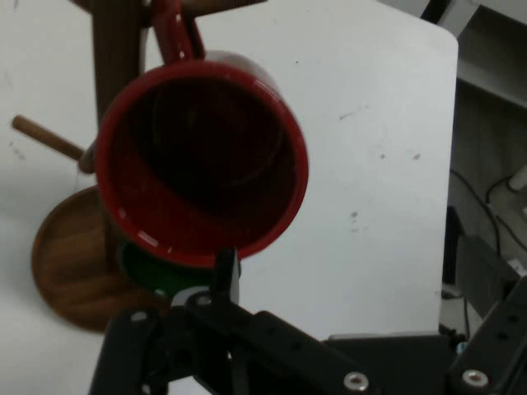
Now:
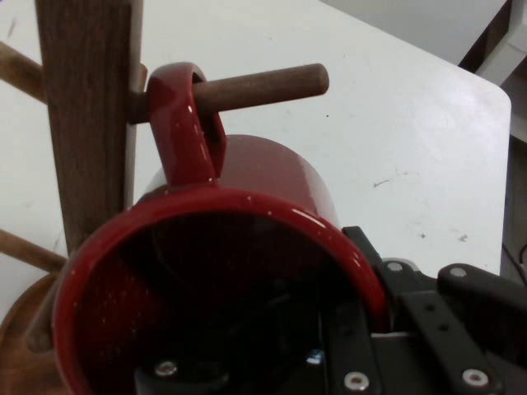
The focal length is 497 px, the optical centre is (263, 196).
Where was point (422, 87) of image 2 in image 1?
[379, 36]
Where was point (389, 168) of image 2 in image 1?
[353, 103]
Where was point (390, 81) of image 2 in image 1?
[352, 31]
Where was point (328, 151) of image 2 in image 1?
[300, 92]
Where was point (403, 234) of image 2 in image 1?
[366, 156]
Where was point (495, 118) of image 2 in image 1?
[444, 59]
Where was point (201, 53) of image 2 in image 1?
hidden
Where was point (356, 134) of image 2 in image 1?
[323, 77]
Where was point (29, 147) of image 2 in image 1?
[46, 95]
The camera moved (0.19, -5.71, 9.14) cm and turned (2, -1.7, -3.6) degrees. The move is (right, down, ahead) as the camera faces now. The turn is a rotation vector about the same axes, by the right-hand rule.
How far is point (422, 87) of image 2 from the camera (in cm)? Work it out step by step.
Match in image 1: (379, 36)
Lens distortion: small
Without the rotation = (379, 36) rotated by (-2, 1.7, 3.6) degrees = (403, 62)
Disparity in y = 62 - 87 = -25 px
Pixels from centre = 62 - 196 = -134 px
Depth = (focal length × move down - pixels from centre × move ahead) / disparity = (497 × (-5.71) - (-134) × 9.14) / (-25) = (-2837.87 - (-1224.76)) / (-25) = -1613.11 / (-25) = 64.5 cm
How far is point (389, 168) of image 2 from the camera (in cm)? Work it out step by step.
Match in image 1: (353, 103)
Lens distortion: small
Without the rotation = (353, 103) rotated by (-2, 1.7, 3.6) degrees = (373, 127)
Disparity in y = 127 - 168 = -41 px
Pixels from centre = 127 - 196 = -69 px
Depth = (focal length × move down - pixels from centre × move ahead) / disparity = (497 × (-5.71) - (-69) × 9.14) / (-41) = (-2837.87 - (-630.66)) / (-41) = -2207.21 / (-41) = 53.8 cm
